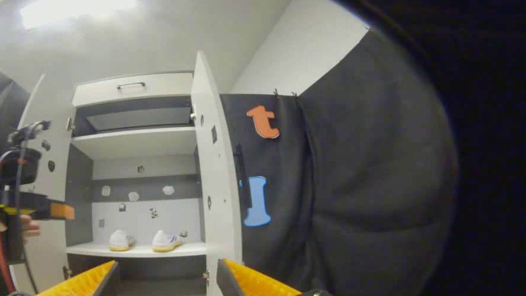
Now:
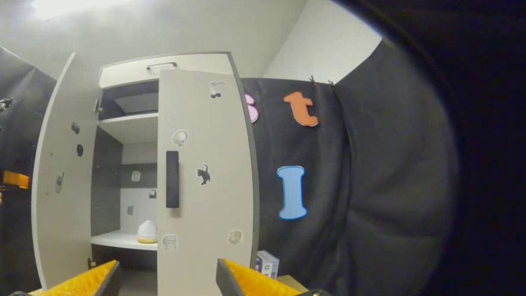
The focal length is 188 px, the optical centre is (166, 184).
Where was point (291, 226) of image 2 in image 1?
[256, 232]
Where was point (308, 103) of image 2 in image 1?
[270, 116]
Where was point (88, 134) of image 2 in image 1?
[60, 151]
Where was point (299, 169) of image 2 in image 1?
[261, 179]
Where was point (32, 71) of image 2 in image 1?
[10, 84]
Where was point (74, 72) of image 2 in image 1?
[52, 91]
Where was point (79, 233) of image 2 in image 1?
[55, 243]
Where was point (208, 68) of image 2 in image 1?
[175, 88]
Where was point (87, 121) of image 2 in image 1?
[59, 138]
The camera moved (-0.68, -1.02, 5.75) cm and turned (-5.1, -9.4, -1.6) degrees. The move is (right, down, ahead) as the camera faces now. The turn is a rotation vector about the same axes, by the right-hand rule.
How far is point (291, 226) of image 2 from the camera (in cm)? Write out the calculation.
Match in image 1: (256, 232)
Lens distortion: too large to triangulate
Depth by eye ~ 84.9 cm
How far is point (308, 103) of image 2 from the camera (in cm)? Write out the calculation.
Match in image 1: (270, 116)
Lens distortion: too large to triangulate
Depth by eye ~ 84.7 cm
